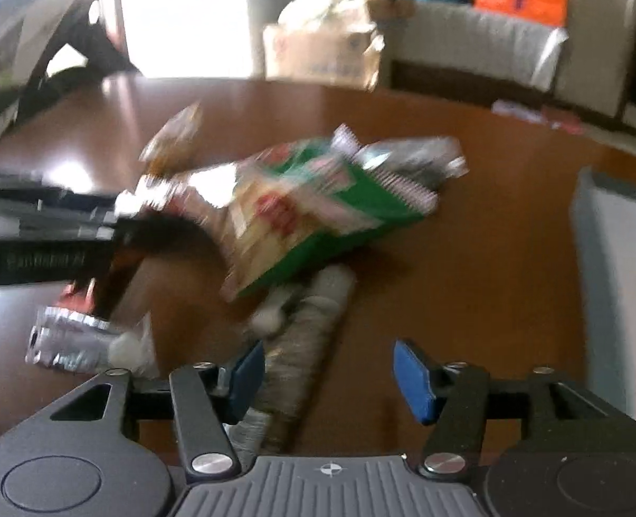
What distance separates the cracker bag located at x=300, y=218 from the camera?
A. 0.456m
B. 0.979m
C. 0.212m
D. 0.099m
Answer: C. 0.212m
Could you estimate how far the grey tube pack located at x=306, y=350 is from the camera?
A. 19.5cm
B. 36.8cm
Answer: A. 19.5cm
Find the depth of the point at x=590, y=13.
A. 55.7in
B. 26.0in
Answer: A. 55.7in
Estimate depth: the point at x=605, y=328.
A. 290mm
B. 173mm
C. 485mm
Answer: B. 173mm
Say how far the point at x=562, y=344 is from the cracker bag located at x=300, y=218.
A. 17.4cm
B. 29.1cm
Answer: A. 17.4cm
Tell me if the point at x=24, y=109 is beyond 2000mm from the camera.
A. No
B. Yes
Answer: A. No
